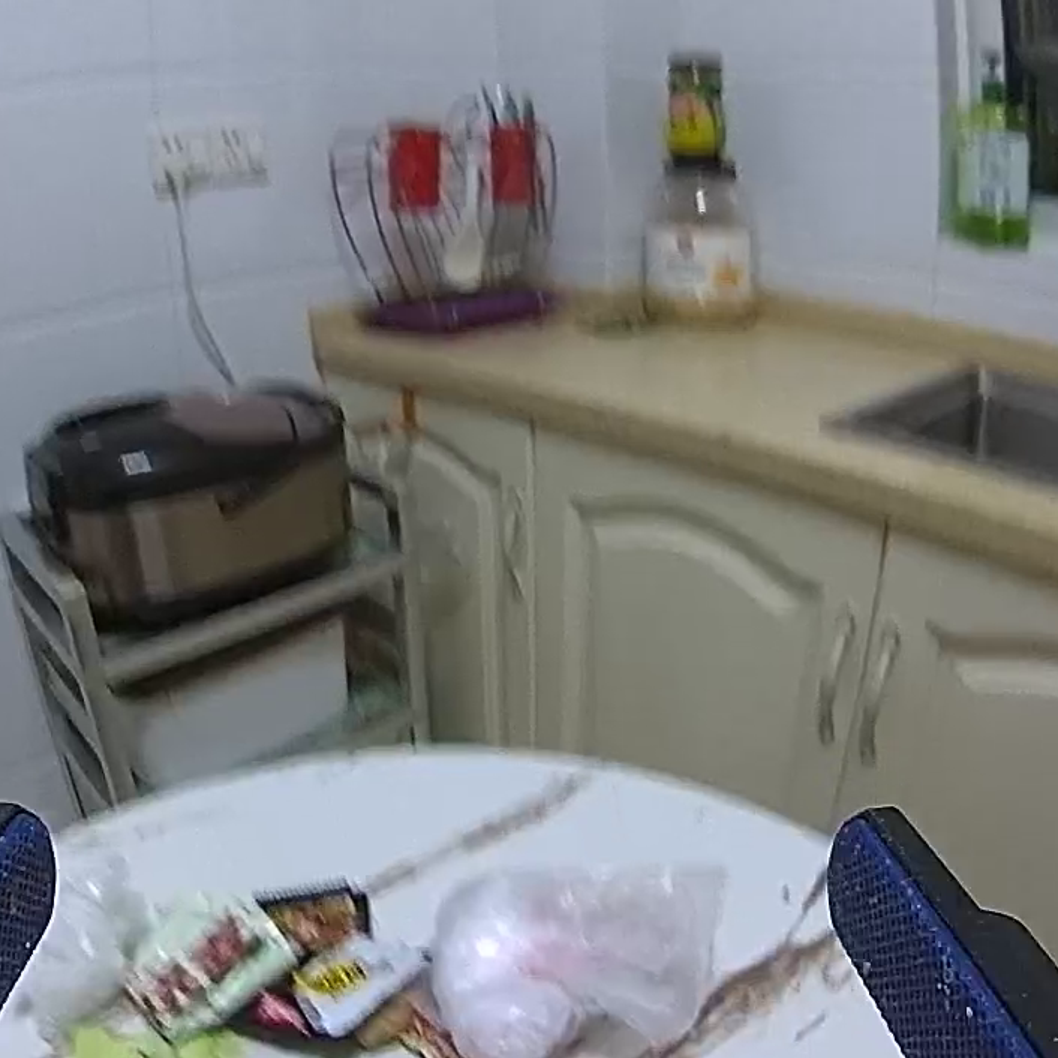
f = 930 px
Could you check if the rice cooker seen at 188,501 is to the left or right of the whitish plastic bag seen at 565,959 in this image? Left
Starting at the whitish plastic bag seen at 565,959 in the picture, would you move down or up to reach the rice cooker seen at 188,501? Up
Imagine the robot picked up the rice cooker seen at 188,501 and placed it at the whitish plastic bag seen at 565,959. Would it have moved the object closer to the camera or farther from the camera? Closer
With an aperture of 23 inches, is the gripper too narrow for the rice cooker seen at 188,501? No
